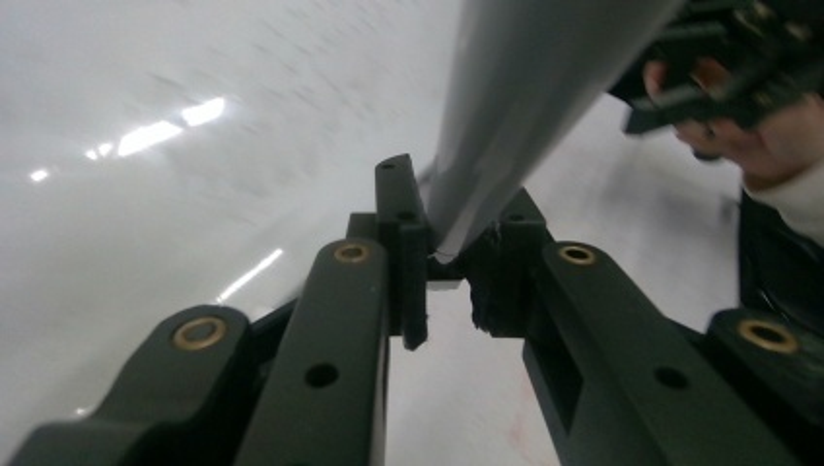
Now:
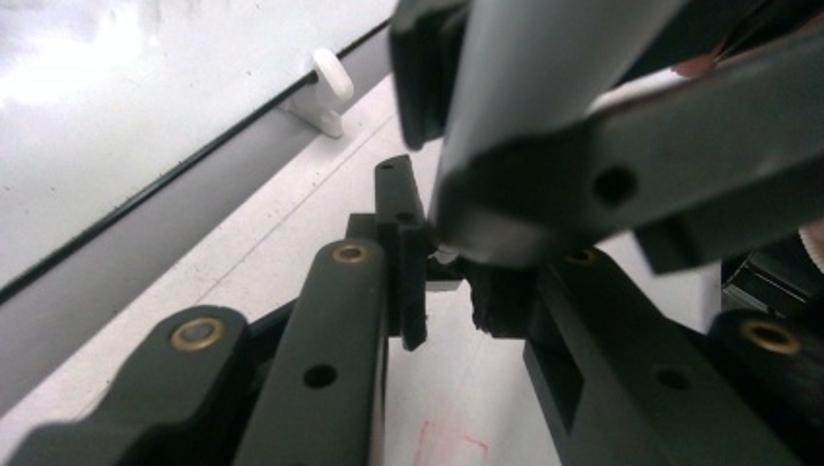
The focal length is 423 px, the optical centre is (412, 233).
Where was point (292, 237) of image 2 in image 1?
hidden
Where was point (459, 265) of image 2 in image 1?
on the gripper
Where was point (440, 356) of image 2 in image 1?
hidden
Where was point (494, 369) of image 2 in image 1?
hidden
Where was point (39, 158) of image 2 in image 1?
[335, 201]
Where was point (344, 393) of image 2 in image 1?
on the gripper
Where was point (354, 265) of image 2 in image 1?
on the gripper
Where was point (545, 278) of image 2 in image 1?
on the gripper
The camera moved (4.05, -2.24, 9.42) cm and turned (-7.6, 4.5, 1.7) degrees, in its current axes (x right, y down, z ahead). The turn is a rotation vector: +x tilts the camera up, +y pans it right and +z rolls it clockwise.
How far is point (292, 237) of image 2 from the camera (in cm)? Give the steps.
In image 1: hidden, so can't triangulate
Depth ~ 16.7 cm
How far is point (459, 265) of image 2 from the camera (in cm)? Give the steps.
In image 1: it moves with the camera, so can't triangulate
Depth ~ 10.3 cm
